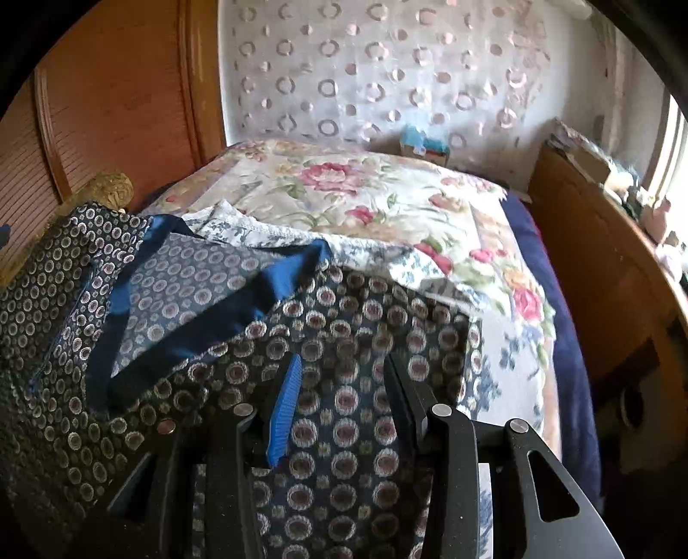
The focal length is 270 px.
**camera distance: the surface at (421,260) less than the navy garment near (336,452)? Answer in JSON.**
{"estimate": false}

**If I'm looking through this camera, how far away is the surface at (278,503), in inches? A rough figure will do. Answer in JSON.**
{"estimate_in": 5}

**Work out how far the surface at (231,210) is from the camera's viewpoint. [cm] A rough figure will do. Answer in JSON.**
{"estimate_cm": 79}

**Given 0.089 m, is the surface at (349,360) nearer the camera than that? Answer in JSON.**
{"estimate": false}

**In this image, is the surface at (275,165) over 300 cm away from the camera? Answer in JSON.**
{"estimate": false}

